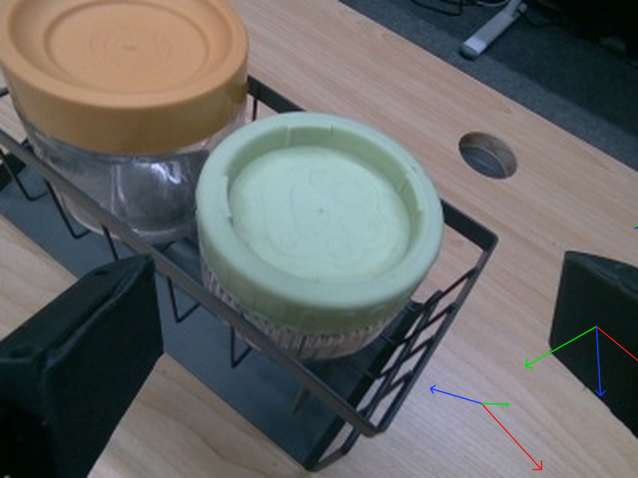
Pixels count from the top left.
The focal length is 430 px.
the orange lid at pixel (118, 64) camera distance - 14.0 centimeters
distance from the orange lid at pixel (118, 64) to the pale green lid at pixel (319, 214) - 8.2 centimeters
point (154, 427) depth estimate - 19.8 centimeters
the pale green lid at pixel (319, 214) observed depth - 14.4 centimeters
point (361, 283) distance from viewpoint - 12.1 centimeters
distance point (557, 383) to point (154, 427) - 22.2 centimeters
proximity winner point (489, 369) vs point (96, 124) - Point (96, 124)
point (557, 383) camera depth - 25.3 centimeters
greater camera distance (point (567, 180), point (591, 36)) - Point (591, 36)
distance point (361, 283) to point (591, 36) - 223.2 centimeters
